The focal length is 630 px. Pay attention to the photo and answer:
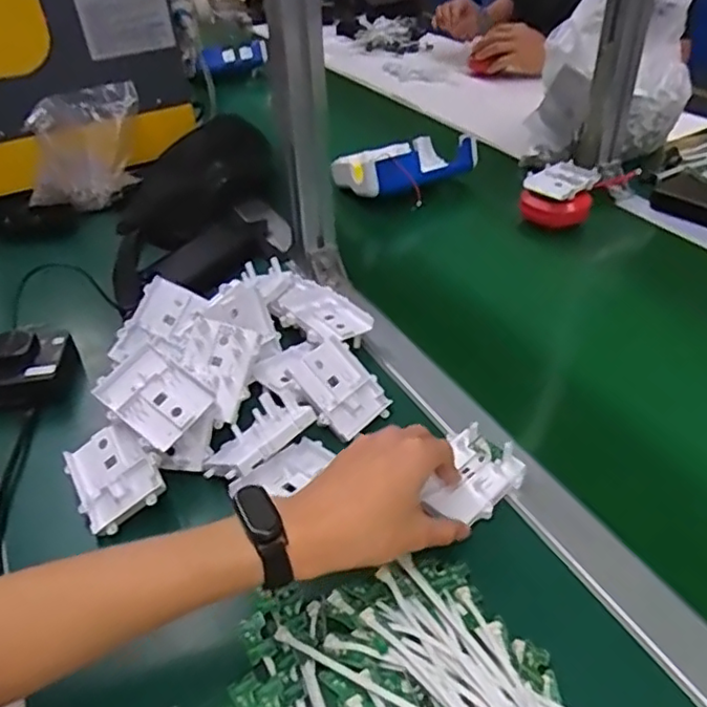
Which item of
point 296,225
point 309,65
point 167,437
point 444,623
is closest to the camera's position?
point 444,623

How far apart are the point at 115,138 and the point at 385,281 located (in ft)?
1.415

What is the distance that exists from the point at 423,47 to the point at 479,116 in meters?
0.276

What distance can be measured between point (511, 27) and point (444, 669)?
1.193 metres

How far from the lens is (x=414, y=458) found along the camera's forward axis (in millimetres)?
409

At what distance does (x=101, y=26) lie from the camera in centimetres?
83.3

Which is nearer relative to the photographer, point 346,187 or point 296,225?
point 296,225

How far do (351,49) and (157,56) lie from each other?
2.035 feet

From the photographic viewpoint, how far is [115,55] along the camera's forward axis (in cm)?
86.4

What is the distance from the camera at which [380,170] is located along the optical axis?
0.835 m

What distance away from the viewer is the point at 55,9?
0.803m

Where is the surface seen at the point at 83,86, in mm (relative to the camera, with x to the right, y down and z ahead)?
(-365, -361, 857)

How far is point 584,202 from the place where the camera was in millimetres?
782

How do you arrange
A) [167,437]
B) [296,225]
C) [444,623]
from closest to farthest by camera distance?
[444,623]
[167,437]
[296,225]

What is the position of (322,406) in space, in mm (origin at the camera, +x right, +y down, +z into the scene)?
(-26, 45, 534)

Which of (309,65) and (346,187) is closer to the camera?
(309,65)

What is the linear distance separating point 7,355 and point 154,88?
0.508 m

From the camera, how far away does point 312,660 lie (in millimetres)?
389

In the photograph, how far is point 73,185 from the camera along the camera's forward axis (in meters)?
0.868

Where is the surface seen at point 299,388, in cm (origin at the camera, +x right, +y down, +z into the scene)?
(-4.5, 3.0, 53.3)

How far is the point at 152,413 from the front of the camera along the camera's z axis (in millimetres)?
501

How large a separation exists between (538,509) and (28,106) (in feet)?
2.707
